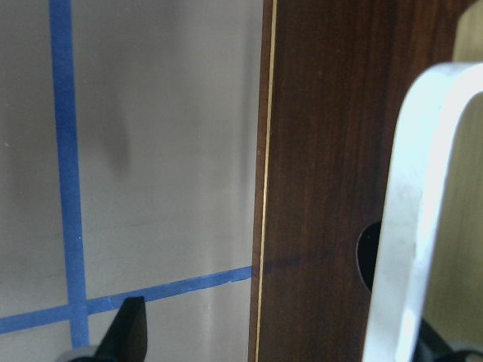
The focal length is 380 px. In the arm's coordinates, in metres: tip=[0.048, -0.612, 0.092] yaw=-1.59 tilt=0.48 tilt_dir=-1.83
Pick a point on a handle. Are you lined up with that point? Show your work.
Handle: at (408, 213)
Where the gripper would land: (181, 227)
Offset right in the image: about 0.017 m
Offset up in the image: about 0.054 m
Image right, in the arm's axes = (cos(yaw), sin(yaw)) = (cos(-1.59), sin(-1.59)) = (-0.019, -1.000)
Image up, in the arm's axes = (-sin(yaw), cos(yaw)) = (1.000, -0.019)
Move = offset right * image right + offset up * image up = 0.017 * (-0.019, -1.000) + 0.054 * (1.000, -0.019) = (0.054, -0.018) m
Goal = tip + move = (0.048, -0.612) + (0.054, -0.018) = (0.102, -0.630) m
Distance to move = sqrt(0.054^2 + (-0.018)^2) = 0.057 m
Lined up (within 0.02 m)? 0.057 >= 0.02, so no
